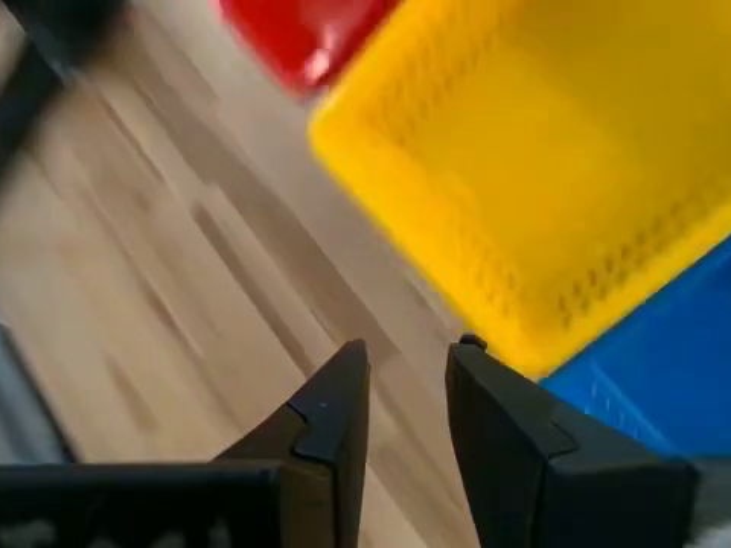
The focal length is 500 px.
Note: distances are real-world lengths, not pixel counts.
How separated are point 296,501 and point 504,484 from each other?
0.156 ft

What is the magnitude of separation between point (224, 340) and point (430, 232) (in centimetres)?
35.0

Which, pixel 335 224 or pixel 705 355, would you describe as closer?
pixel 705 355

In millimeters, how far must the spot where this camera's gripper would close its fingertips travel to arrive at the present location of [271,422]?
47

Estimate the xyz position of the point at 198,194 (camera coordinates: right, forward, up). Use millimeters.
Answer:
(-160, 473, 77)

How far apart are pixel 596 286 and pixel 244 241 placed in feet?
1.15

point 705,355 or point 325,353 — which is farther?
point 325,353

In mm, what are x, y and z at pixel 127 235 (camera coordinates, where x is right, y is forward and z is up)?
(-250, 514, 41)

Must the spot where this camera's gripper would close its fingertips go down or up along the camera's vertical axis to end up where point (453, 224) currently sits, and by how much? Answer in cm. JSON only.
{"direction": "up", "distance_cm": 3.8}

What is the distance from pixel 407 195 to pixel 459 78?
0.06 meters

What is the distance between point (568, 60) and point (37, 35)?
520mm

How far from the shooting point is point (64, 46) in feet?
1.63

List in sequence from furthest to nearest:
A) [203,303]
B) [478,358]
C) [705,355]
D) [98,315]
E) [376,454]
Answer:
[98,315] > [203,303] > [376,454] > [705,355] > [478,358]

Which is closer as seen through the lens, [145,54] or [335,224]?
[335,224]

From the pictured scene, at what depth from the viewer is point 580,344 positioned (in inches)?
5.76

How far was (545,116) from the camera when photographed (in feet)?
0.65

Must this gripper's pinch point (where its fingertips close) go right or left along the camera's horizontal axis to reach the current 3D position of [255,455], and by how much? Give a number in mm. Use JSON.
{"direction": "left", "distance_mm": 22}

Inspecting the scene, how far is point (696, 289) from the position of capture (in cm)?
18.2

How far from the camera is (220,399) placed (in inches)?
18.82

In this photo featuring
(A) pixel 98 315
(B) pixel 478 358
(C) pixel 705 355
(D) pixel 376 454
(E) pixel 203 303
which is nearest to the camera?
(B) pixel 478 358

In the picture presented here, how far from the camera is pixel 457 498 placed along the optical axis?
39.0 cm

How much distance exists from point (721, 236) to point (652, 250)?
2.0 cm

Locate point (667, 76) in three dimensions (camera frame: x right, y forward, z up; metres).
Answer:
(0.110, 0.181, 0.072)

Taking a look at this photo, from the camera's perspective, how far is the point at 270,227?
17.46 inches

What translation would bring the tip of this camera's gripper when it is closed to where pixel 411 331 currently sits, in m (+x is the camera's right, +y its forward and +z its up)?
(0.028, 0.287, -0.026)

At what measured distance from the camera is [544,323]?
0.527ft

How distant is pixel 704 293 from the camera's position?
0.594 feet
